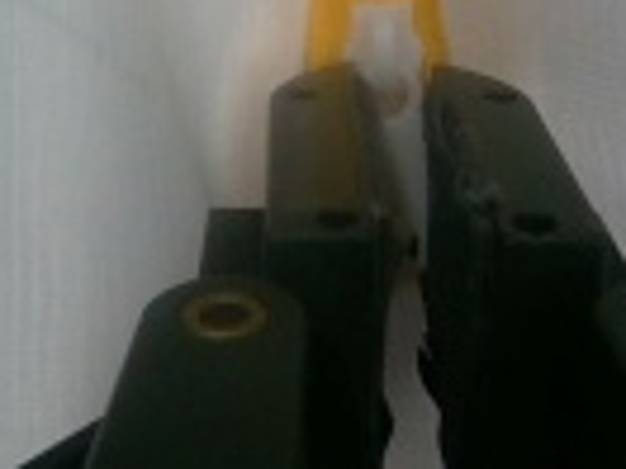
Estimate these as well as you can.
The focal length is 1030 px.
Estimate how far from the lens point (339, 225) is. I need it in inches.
3.0 inches
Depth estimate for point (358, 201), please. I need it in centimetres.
7.8 centimetres
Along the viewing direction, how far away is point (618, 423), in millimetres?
69 millimetres
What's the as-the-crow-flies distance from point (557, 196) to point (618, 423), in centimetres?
1.7 centimetres
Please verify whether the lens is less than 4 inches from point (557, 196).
yes
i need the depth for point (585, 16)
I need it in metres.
0.111 metres
